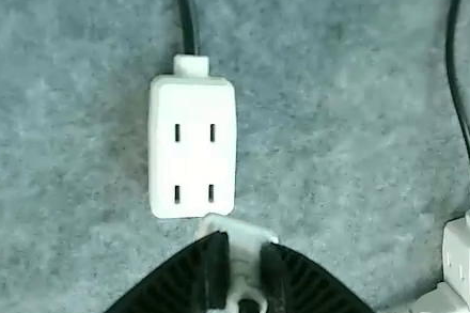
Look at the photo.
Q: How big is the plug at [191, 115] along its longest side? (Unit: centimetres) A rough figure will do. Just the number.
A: 5
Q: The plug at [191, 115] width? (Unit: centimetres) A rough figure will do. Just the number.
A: 3
